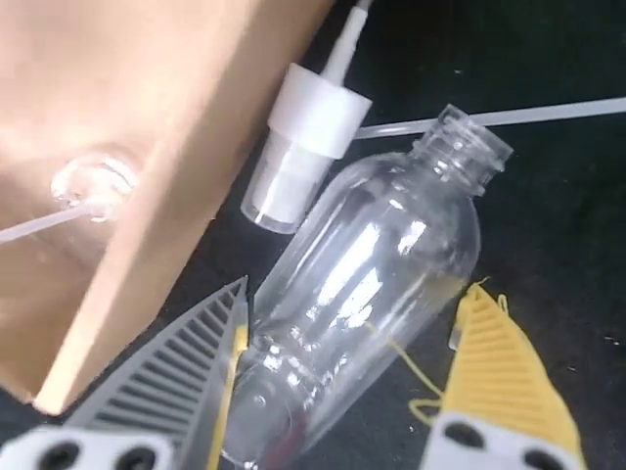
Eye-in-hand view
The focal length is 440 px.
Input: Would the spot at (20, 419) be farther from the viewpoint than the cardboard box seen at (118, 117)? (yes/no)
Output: Yes
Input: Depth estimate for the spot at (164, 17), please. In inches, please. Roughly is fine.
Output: 6 inches
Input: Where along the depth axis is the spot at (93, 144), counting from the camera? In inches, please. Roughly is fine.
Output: 7 inches
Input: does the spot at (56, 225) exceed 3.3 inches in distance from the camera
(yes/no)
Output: Yes
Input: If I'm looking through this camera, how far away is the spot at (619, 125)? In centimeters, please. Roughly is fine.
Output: 12 centimeters
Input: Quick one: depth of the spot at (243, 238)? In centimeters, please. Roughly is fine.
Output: 17 centimeters
